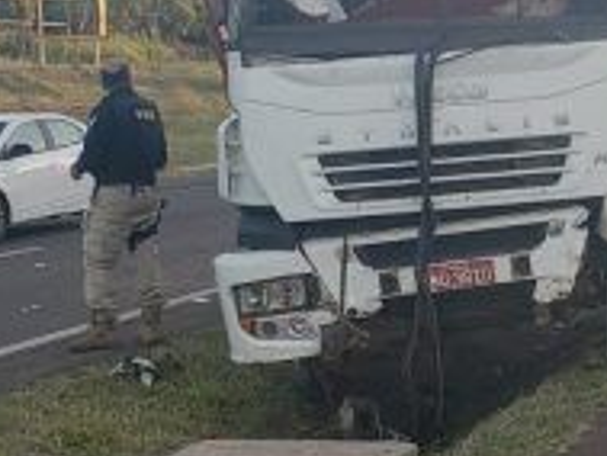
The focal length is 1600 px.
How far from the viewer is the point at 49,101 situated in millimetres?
49773

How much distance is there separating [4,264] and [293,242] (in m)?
9.66

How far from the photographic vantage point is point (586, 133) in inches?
307

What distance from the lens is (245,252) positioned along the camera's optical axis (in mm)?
7859

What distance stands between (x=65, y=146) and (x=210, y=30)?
1258 cm

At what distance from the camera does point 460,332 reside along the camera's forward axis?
8.23m

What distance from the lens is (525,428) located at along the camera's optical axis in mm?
7144

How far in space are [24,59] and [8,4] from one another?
330 centimetres

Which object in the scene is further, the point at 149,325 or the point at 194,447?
the point at 149,325

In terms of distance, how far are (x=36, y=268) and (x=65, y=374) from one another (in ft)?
23.1

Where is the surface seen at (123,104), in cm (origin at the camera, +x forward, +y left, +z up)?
(995, 107, 75)

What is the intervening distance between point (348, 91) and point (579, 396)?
1.88 meters

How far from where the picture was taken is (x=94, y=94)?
5225 cm

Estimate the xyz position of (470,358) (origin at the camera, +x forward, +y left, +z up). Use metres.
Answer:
(9.61, -1.00, -0.78)

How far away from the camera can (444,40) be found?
25.7ft

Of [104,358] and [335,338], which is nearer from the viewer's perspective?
[335,338]

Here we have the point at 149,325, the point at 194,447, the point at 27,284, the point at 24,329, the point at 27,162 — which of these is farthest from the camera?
the point at 27,162

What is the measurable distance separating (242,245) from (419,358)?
114 centimetres

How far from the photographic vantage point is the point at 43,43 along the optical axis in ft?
188

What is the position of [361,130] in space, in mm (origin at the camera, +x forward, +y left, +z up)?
(7537, -271, 458)

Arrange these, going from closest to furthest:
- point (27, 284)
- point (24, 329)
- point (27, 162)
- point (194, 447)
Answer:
point (194, 447), point (24, 329), point (27, 284), point (27, 162)

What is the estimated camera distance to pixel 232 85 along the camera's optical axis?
25.7 ft

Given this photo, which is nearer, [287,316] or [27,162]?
[287,316]
